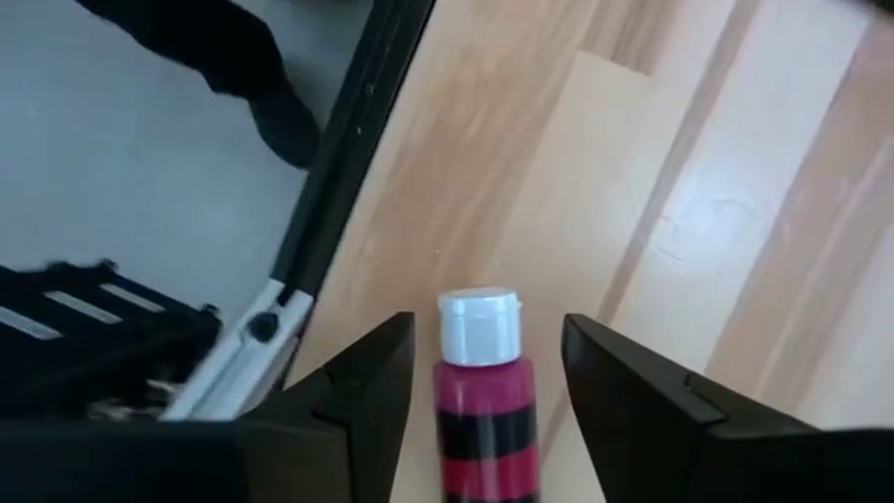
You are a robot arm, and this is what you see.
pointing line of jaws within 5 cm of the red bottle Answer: Yes.
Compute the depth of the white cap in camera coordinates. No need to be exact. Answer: About 14 cm.
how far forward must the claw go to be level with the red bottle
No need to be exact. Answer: About 2 cm.
